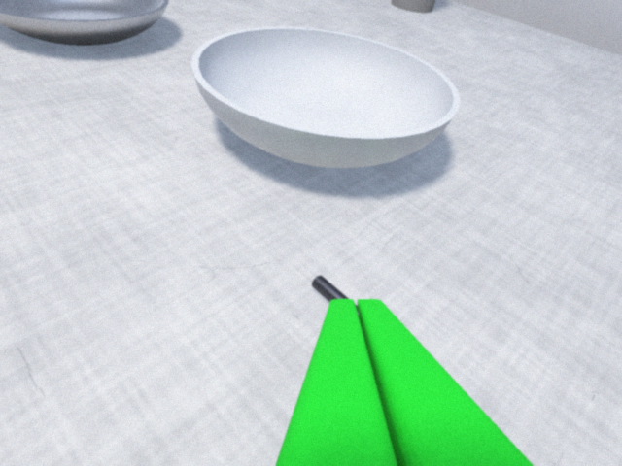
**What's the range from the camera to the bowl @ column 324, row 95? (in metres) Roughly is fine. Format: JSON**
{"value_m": 0.24}

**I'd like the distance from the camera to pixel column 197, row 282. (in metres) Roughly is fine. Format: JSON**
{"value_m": 0.13}

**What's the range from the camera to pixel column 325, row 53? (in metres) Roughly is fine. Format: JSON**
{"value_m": 0.25}

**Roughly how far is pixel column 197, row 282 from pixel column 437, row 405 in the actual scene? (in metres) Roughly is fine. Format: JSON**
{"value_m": 0.09}

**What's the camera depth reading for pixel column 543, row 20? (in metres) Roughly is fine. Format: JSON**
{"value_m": 0.55}

